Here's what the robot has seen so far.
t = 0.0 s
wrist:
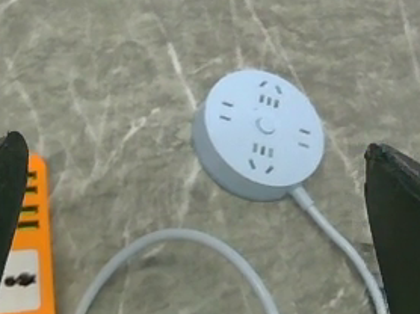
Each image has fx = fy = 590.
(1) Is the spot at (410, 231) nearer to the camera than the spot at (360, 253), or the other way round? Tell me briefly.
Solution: The spot at (410, 231) is closest.
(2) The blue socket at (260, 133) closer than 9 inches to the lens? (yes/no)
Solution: No.
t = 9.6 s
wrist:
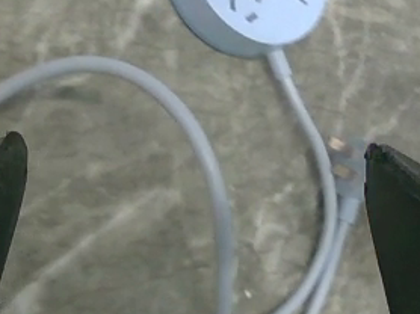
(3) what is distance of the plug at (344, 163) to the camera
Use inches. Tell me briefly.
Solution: It's 14.0 inches away.
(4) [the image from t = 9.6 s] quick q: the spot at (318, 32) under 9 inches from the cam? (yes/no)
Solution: No.
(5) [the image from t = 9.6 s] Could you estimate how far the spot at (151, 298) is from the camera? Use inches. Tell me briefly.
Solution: 12.0 inches from the camera.
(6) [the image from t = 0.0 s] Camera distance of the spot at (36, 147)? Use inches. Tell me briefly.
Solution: Its depth is about 16.2 inches.
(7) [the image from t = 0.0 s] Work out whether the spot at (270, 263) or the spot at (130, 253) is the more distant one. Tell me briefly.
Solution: That would be the spot at (270, 263).
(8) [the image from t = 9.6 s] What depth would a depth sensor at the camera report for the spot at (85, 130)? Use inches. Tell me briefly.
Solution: I'd estimate 11.5 inches.
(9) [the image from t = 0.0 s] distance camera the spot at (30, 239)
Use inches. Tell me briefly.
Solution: Roughly 14.0 inches.
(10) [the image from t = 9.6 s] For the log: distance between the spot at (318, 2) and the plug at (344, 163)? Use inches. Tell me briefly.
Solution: approx 3.9 inches
